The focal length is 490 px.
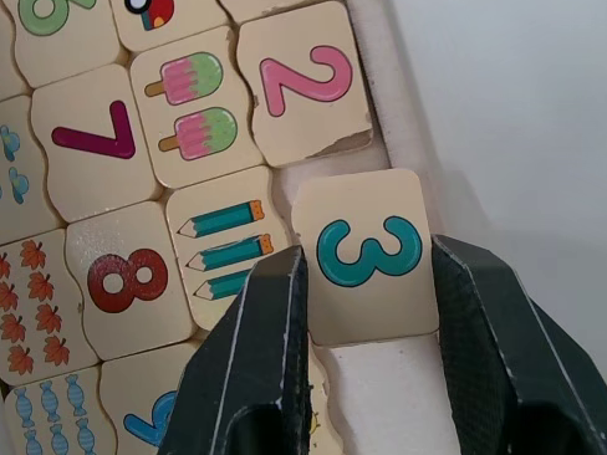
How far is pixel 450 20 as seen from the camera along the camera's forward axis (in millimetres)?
119

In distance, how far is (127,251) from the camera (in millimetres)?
124

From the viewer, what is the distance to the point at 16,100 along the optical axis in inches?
5.11

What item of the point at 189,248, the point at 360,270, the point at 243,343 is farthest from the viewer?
the point at 189,248

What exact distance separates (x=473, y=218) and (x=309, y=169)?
0.136ft

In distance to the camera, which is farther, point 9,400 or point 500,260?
point 9,400

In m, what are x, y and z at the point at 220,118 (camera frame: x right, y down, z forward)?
(-0.020, -0.027, 0.121)

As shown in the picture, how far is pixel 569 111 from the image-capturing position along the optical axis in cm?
11.5

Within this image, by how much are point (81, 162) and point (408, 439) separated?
0.108 meters

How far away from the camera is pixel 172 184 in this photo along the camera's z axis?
0.403ft

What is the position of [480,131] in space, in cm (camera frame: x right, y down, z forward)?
(4.3, -2.4, 11.8)

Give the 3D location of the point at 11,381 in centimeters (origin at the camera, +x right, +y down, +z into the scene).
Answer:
(-7.7, 4.0, 13.0)

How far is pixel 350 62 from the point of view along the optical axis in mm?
116

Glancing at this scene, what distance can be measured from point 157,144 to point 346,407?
0.262ft

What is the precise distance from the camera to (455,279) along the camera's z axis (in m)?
0.084

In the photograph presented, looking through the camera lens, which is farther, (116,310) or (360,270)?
(116,310)

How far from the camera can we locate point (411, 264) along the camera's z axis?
96mm

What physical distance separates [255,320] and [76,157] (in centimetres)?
8.1

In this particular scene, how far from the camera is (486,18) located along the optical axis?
11.7 cm

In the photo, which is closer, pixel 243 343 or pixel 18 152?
pixel 243 343

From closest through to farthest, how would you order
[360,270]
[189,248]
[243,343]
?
[243,343] < [360,270] < [189,248]

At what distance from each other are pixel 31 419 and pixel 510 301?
0.124 m
